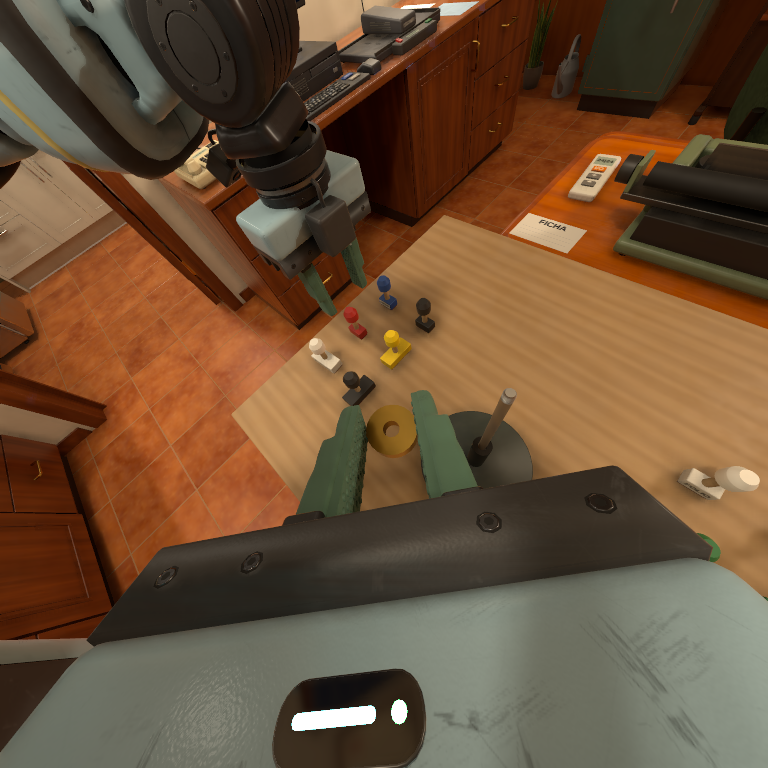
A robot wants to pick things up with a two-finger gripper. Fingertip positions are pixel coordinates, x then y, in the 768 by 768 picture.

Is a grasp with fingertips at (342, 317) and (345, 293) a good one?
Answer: No

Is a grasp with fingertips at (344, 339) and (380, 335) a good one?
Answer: No

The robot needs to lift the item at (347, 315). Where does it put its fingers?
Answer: [[337, 326], [371, 321]]

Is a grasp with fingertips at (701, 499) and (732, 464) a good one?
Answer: Yes

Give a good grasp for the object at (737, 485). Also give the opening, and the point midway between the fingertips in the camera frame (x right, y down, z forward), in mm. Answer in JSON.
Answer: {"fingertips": [[703, 460], [732, 505]], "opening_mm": 44, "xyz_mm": [343, 101, 281]}

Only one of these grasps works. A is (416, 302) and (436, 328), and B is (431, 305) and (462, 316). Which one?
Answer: A

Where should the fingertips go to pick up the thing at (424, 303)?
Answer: [[411, 317], [437, 314]]

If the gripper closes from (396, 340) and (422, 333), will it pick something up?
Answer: No

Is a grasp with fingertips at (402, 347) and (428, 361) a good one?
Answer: No

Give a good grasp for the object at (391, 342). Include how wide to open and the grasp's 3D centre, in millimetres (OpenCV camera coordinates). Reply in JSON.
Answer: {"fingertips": [[381, 350], [407, 342]], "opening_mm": 42, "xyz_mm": [17, -59, 431]}

